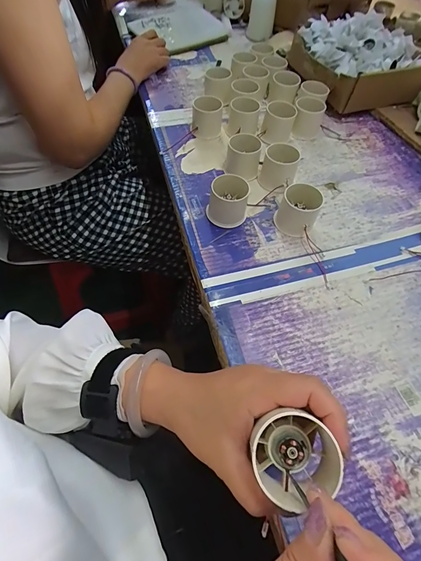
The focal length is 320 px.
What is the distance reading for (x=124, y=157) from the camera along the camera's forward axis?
69.1 cm

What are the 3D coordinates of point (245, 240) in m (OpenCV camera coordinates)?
(0.046, -0.055, 0.428)

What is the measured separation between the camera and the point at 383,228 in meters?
0.448

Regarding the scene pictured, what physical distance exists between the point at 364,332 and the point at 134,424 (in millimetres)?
263

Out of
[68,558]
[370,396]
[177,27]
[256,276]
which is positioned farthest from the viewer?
[177,27]

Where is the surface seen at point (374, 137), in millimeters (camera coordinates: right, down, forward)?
(295, -259, 565)

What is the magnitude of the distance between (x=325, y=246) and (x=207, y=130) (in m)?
0.286

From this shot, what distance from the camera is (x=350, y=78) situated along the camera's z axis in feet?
1.720

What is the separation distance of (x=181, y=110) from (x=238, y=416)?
556mm

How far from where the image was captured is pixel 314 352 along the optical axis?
1.158 ft

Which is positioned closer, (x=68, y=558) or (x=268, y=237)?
(x=68, y=558)

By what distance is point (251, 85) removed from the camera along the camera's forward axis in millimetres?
548

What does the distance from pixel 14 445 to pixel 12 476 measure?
1.7 centimetres

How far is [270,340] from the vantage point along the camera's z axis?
0.358 meters

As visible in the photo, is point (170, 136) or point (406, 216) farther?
point (170, 136)

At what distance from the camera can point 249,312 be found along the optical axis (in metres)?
0.375

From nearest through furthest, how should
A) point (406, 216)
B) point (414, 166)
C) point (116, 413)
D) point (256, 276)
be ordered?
1. point (116, 413)
2. point (256, 276)
3. point (406, 216)
4. point (414, 166)

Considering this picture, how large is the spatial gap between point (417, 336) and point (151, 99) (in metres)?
0.591

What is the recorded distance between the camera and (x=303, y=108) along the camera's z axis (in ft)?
1.738

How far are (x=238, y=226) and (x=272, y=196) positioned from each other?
0.262ft

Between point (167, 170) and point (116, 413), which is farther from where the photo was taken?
point (167, 170)

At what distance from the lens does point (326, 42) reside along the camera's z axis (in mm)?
574

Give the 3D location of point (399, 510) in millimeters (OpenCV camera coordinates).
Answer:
(158, 192, 285)
